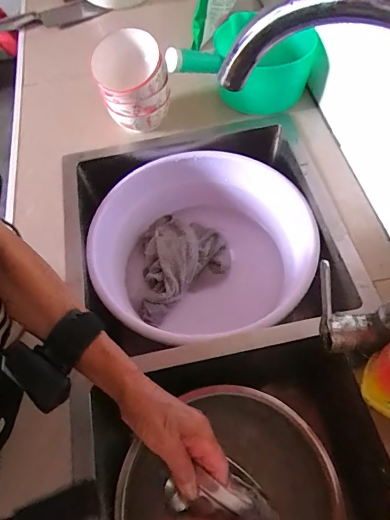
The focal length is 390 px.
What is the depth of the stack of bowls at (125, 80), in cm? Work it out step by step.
Edges: (131, 27), (132, 131)
Actual size ≈ 18.1 cm
Size in the image = √((132 − 131)² + (131 − 27)²) = 104 px
Depth = focal length × actual size / size in the image = 390 × 18.1 / 104 = 67.9 cm
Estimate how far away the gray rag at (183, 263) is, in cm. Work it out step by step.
Edges: (160, 217), (159, 325)
Actual size ≈ 20.0 cm
Size in the image = √((160 − 159)² + (325 − 217)²) = 108 px
Depth = focal length × actual size / size in the image = 390 × 20.0 / 108 = 72.2 cm
